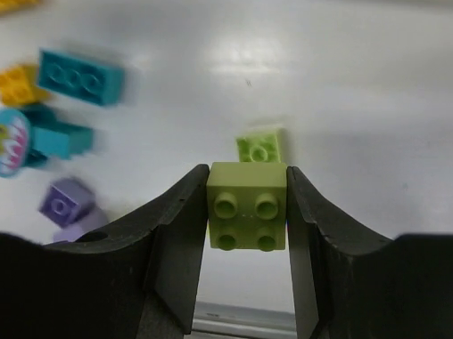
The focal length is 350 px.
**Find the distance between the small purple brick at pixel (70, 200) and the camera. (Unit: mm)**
Approximately 297 mm.

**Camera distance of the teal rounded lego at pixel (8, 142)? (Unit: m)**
It's 0.285 m away.

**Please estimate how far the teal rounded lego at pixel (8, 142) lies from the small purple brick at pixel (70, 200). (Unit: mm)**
Roughly 68 mm in a straight line.

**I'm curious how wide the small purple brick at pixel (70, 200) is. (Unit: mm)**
Somewhere near 36 mm.

